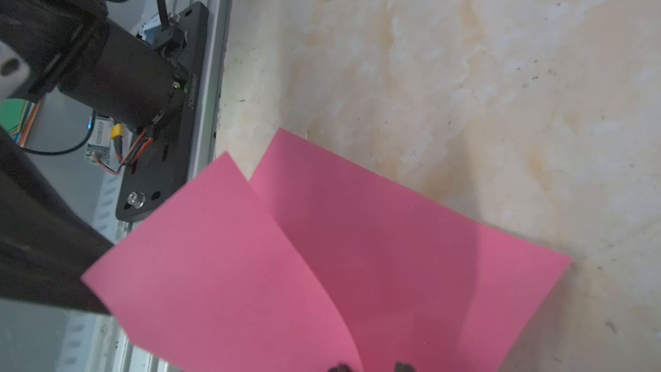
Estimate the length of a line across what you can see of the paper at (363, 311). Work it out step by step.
Real size ≈ 12.7 cm
Endpoints: (151, 216), (496, 370)
Apparent size = √((496 - 151)² + (370 - 216)²) = 378 px
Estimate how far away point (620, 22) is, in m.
0.139
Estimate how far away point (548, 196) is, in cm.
13.2
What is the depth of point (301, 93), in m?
0.217
